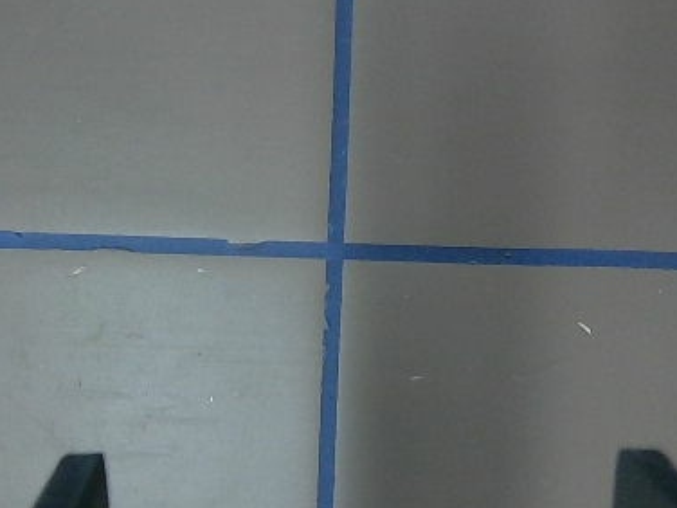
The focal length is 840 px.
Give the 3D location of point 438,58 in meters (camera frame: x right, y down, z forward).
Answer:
(0.057, -0.112, 0.488)

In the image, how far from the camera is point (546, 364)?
503mm

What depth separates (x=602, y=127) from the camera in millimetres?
492

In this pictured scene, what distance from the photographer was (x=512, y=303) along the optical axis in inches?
19.67

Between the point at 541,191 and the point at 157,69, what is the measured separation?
234 millimetres

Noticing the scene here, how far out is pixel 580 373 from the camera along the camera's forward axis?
19.82 inches

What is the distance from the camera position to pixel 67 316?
50.0 centimetres

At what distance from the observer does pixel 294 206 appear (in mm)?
495

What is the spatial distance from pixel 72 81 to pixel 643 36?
0.329 metres

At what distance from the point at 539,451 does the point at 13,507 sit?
322 mm

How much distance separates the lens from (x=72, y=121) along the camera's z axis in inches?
19.30

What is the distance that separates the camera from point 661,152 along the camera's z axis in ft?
1.617

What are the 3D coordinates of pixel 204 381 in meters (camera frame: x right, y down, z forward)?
(-0.081, 0.076, 0.503)

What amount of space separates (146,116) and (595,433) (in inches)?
12.77

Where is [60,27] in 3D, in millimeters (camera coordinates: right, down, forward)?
(-162, -132, 486)

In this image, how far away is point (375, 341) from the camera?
1.645 feet

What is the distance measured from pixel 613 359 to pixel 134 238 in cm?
29.2

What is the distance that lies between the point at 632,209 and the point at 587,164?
37 mm
